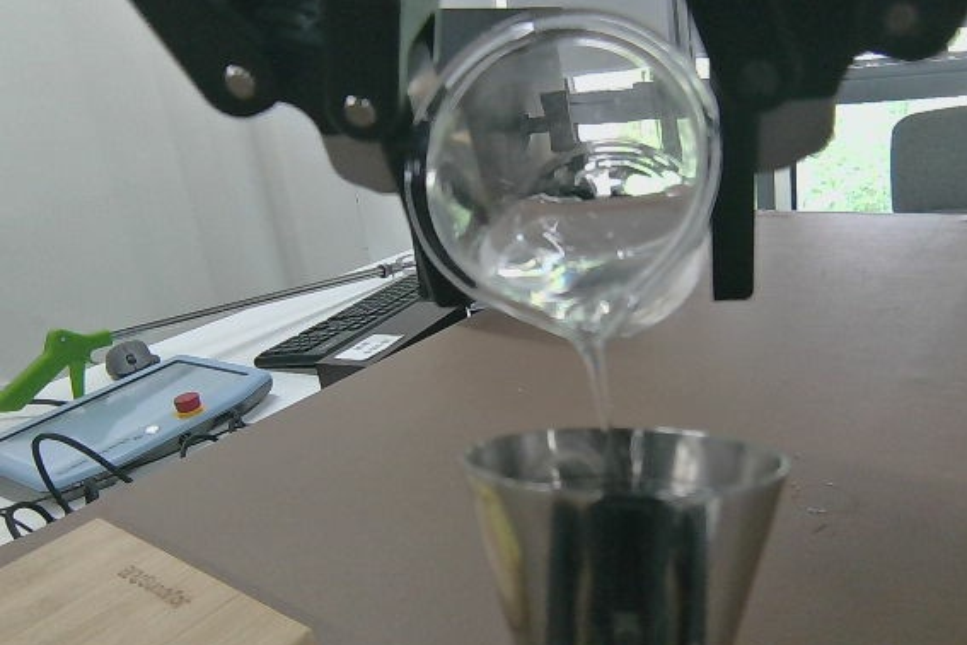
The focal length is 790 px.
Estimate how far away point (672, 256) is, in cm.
13.9
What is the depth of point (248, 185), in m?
2.572
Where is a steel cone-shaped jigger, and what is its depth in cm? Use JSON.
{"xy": [626, 534], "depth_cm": 9.8}
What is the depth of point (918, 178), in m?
2.021
